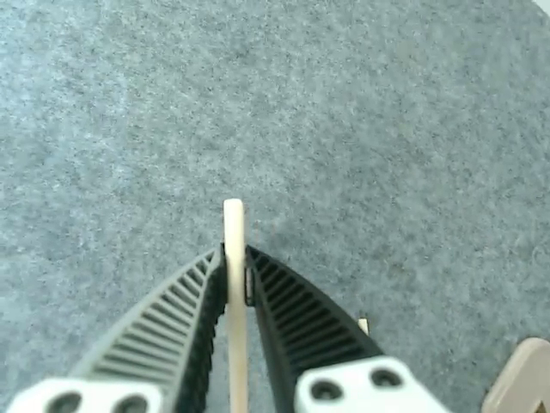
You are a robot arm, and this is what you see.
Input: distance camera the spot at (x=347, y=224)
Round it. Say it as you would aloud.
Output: Twenty-three centimetres.
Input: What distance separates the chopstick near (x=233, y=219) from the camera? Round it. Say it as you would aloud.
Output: Thirteen centimetres.
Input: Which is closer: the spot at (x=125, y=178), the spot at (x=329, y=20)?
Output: The spot at (x=125, y=178).
